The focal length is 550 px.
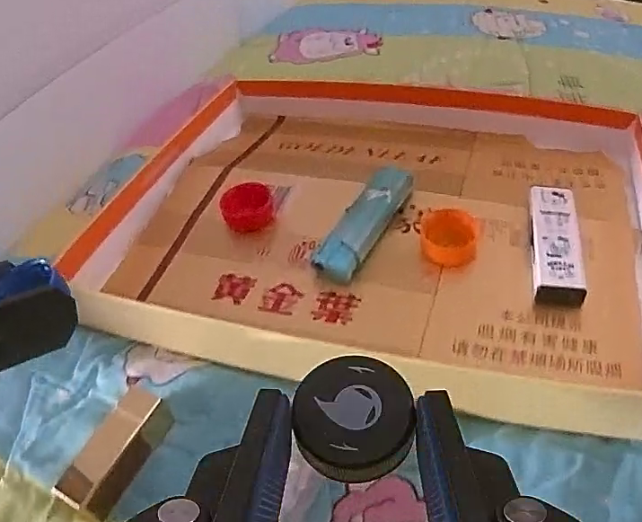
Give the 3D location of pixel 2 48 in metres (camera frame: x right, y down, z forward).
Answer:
(-0.219, -0.142, 0.312)

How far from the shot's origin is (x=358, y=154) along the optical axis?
36.3 cm

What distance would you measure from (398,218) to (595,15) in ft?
1.591

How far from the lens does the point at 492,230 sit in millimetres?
289

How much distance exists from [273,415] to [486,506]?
4.8cm

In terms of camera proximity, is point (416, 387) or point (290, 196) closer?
point (416, 387)

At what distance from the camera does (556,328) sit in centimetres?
23.9

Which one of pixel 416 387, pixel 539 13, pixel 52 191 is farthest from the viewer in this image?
pixel 539 13

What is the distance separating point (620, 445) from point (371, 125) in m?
0.278

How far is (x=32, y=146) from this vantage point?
358 mm

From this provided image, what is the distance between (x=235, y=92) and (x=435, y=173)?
0.179 m

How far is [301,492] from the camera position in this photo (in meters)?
0.196

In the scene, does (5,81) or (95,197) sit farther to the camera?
(95,197)

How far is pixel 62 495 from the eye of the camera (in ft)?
0.623

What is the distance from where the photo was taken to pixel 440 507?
3.41 inches

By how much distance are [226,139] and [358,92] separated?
4.07 inches

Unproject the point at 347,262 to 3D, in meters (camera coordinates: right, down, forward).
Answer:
(0.013, 0.001, 0.271)

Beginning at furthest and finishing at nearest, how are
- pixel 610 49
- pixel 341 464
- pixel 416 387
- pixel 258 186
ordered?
pixel 610 49
pixel 258 186
pixel 416 387
pixel 341 464

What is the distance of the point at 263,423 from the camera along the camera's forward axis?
0.107 m

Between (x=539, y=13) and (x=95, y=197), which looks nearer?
(x=95, y=197)

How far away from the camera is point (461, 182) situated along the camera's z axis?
32.1 centimetres

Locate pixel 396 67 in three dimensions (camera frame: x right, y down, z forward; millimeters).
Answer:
(67, -175, 477)

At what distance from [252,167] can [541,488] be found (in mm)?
258
